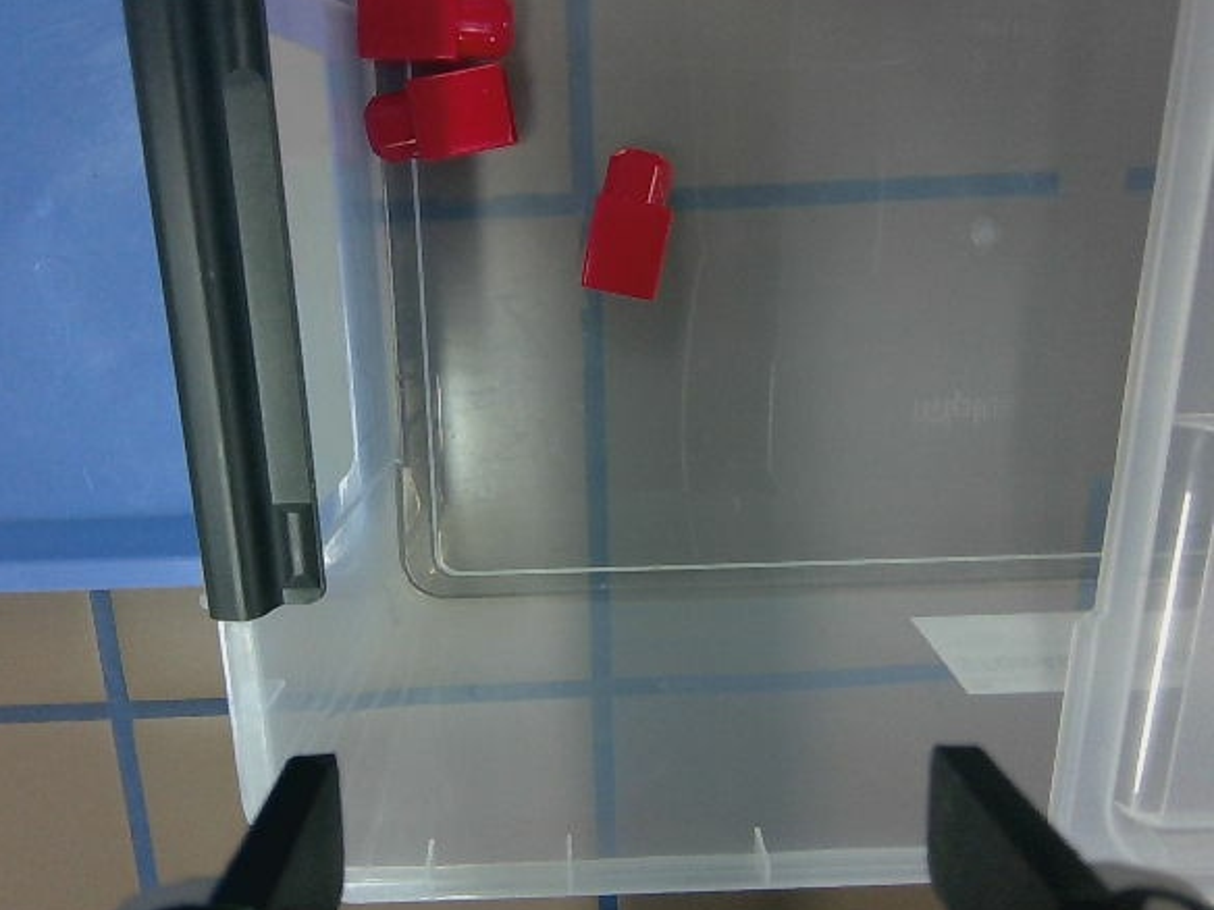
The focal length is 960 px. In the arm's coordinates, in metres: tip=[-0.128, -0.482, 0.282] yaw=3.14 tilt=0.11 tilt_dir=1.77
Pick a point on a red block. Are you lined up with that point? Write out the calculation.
Red block: pixel (628, 225)
Going straight down, the gripper lands at: (571, 414)
Error right in the image ≈ 0.023 m
Error up in the image ≈ 0.084 m
Image right, in the arm's axes = (cos(yaw), sin(yaw)) = (cos(3.14), sin(3.14)) = (-1.000, 0.002)
Image up, in the arm's axes = (-sin(yaw), cos(yaw)) = (-0.002, -1.000)
Move = error right × image right + error up × image up = 0.023 × (-1.000, 0.002) + 0.084 × (-0.002, -1.000) = (-0.023, -0.084) m
Goal = tip + move = (-0.128, -0.482) + (-0.023, -0.084) = (-0.151, -0.566) m
Length of the move = √((-0.023)² + (-0.084)²) = 0.087 m
Lined up (within 0.02 m)? 0.087 ≥ 0.02, so no
